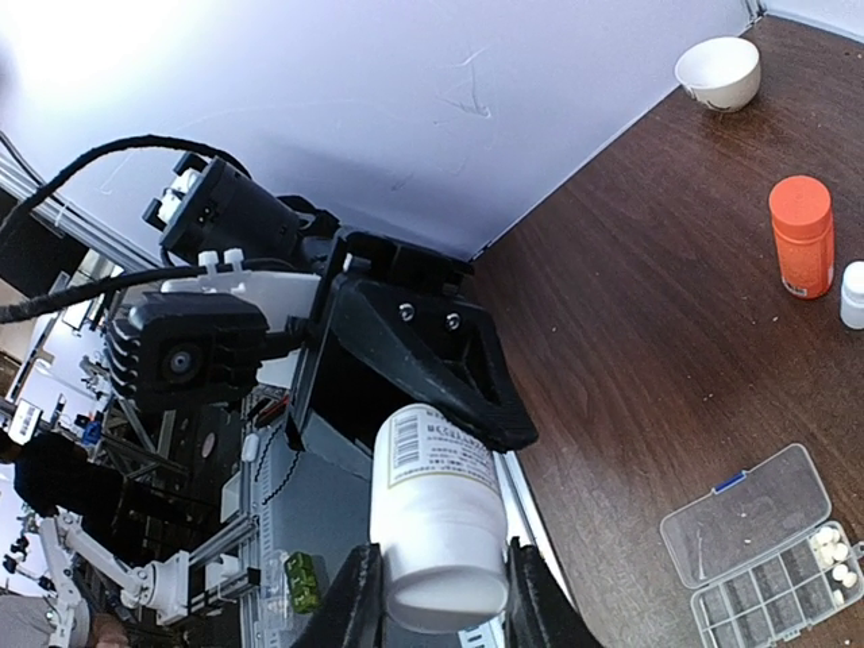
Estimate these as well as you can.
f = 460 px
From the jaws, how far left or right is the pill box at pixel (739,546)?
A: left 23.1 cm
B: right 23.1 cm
B
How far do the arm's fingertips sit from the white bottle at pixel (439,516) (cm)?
1.4 cm
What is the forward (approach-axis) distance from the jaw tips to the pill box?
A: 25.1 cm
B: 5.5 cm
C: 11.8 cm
C
